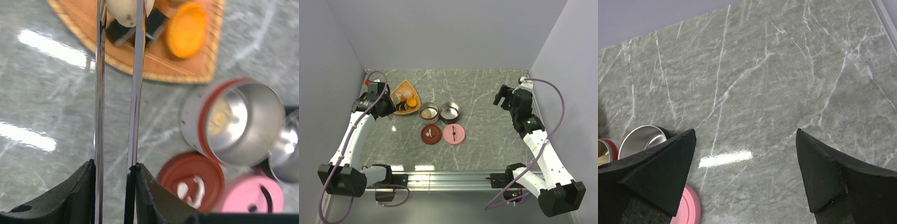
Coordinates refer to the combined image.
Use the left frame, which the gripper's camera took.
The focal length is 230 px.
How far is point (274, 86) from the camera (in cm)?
36.8
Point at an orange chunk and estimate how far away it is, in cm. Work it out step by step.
Pixel: (186, 28)
Endpoints: (171, 52), (204, 8)
Size in pixels = √((204 − 171)² + (52 − 8)²) = 55 px
Physical size ≈ 6.7 cm
Depth = focal length × physical size ÷ size in pixels = 230 × 6.7 ÷ 55 = 28.0 cm
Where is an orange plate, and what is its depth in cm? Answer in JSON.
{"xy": [196, 65], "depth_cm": 30.2}
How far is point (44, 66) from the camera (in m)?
0.294
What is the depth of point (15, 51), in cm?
28.4
